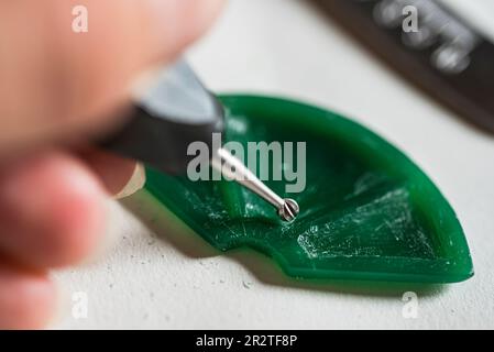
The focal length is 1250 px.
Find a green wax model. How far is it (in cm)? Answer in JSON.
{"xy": [333, 201], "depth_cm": 20.2}
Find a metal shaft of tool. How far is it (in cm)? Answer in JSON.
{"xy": [252, 183], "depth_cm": 18.8}
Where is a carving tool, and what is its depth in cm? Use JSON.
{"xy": [182, 127], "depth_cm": 16.4}
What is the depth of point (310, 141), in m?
0.210
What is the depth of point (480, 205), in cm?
20.6
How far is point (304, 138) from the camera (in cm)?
21.0
